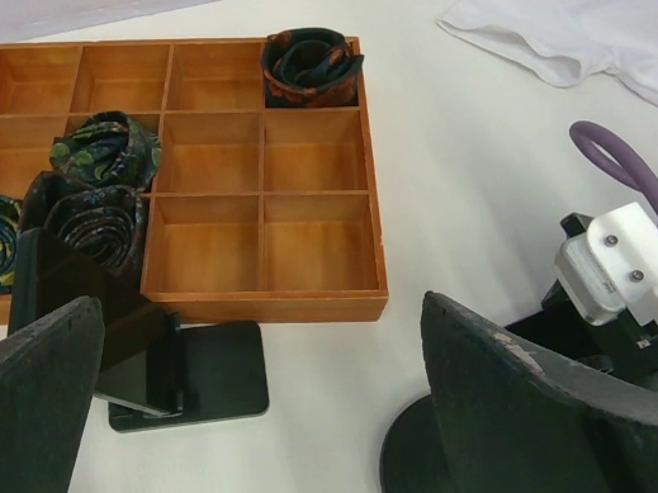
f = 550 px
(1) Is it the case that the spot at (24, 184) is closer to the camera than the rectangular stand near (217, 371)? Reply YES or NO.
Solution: NO
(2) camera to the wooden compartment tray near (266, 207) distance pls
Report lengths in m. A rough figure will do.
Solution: 0.44 meters
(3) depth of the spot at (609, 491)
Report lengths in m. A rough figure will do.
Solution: 0.07 meters
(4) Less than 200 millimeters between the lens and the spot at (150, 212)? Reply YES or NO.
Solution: NO
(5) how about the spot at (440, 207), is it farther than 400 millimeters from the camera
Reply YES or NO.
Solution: YES
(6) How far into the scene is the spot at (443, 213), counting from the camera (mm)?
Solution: 481 millimeters
